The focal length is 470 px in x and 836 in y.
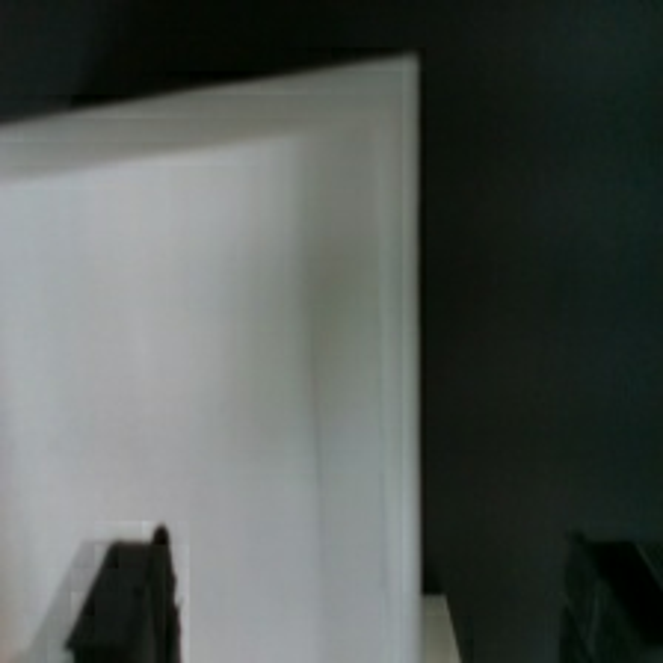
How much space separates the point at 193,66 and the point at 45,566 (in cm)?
14.3

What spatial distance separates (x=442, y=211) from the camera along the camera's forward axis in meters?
0.191

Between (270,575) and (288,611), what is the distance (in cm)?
1.3

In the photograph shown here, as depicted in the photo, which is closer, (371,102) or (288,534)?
(371,102)

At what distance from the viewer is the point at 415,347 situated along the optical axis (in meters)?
0.200

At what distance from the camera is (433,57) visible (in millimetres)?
182

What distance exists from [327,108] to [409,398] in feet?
0.255

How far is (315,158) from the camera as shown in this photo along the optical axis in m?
0.186

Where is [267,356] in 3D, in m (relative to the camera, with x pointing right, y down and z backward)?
(-0.029, 0.007, -0.199)

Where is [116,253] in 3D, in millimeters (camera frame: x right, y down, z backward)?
(-89, -17, -189)

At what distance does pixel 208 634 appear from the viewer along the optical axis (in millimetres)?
219

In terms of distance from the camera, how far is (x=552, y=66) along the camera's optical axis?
18.4 cm

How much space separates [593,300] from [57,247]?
0.222 metres

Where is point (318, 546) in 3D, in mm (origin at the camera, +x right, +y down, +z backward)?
(-8, 57, -215)

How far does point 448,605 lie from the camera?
0.723 feet

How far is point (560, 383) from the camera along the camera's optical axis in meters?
0.205

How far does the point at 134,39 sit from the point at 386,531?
0.155 meters

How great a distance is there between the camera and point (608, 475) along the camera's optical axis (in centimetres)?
21.3

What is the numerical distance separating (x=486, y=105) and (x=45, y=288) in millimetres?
182

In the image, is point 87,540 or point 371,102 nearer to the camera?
point 371,102
